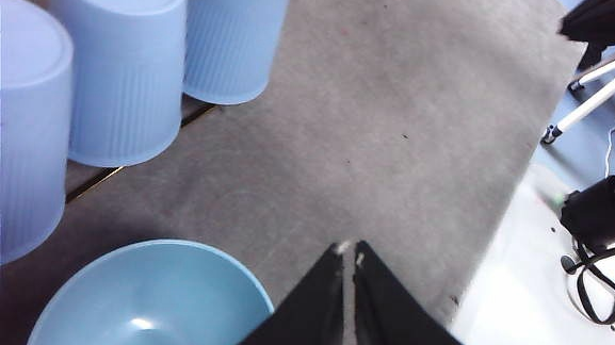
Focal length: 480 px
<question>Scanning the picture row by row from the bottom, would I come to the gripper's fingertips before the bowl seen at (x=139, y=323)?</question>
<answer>no</answer>
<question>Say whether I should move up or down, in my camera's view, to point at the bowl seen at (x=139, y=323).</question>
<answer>down</answer>
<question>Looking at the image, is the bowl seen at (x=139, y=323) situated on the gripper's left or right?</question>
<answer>left</answer>
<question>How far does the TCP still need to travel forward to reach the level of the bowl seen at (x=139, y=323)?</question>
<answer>around 4.8 in</answer>
